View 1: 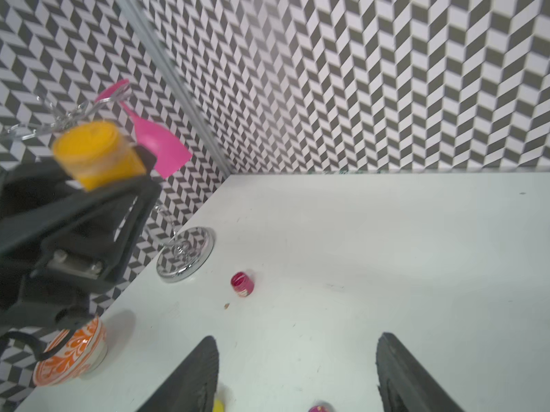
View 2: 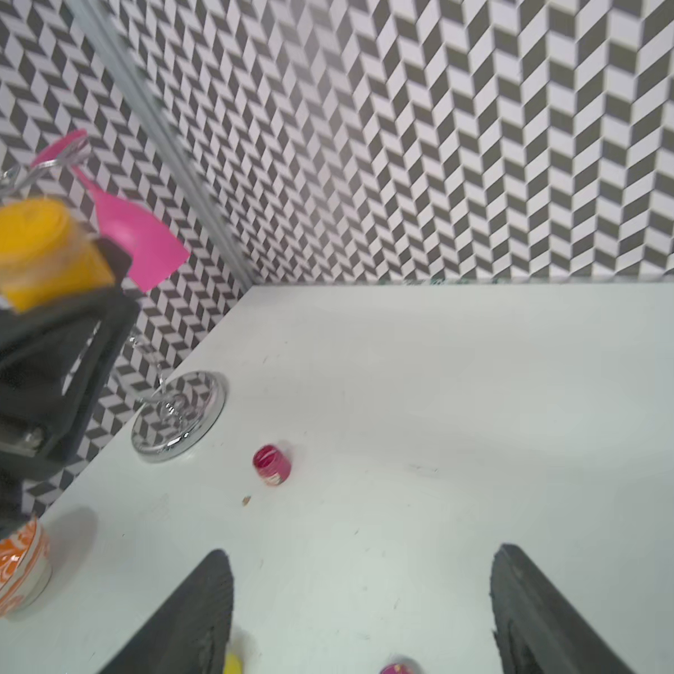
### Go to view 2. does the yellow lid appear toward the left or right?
left

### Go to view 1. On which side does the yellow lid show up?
left

